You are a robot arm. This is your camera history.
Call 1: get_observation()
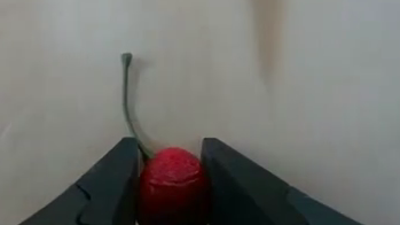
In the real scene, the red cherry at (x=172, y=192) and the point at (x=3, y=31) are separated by 7.2 cm, point to point.
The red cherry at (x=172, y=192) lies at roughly 9.4 cm from the camera.
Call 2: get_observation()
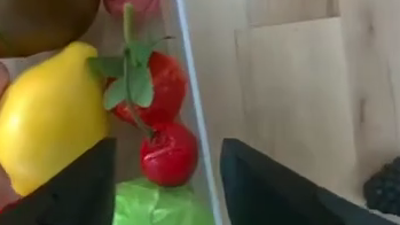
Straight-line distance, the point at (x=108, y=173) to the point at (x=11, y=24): 6.9 cm.
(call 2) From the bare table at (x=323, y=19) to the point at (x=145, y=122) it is 8.7 cm.
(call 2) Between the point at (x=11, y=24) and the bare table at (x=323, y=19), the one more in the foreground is the point at (x=11, y=24).
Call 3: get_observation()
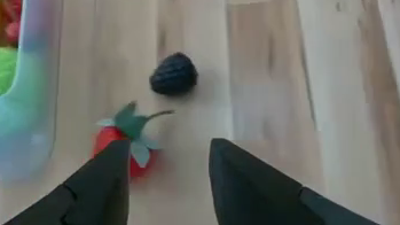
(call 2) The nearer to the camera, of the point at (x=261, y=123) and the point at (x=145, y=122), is the point at (x=145, y=122).
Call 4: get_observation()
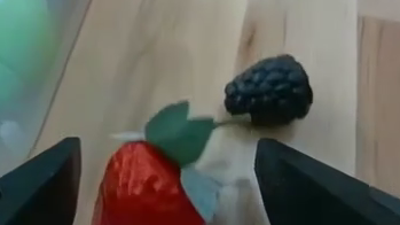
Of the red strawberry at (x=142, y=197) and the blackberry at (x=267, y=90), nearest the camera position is the red strawberry.
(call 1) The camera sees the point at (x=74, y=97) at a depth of 11.0 cm.
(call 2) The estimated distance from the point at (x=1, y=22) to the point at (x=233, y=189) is 9.1 cm.
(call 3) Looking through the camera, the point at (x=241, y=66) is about 22.3 cm away.
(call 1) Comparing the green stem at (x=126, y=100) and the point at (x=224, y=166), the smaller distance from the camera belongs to the point at (x=224, y=166).
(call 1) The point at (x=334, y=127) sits 12.6 cm from the camera.
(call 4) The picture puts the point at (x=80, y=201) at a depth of 11.5 cm.
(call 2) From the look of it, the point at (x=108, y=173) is 8.3 cm from the camera.
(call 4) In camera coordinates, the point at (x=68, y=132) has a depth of 12.5 cm.
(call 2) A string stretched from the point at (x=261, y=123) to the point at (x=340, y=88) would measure 3.5 cm.
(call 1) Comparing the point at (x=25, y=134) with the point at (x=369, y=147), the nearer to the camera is the point at (x=25, y=134).
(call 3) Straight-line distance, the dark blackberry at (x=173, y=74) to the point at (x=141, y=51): 3.8 cm.
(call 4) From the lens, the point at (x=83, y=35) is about 14.5 cm away.
